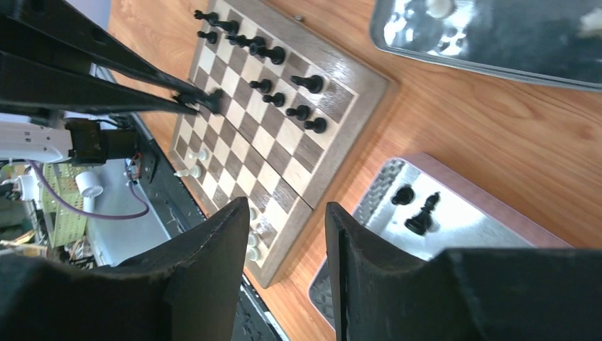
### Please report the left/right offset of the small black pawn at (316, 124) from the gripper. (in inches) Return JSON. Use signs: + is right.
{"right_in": 0.9}

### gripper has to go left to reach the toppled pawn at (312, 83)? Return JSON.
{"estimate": false}

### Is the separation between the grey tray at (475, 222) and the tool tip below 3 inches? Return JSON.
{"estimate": false}

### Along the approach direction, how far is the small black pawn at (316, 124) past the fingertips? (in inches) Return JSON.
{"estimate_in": 5.4}

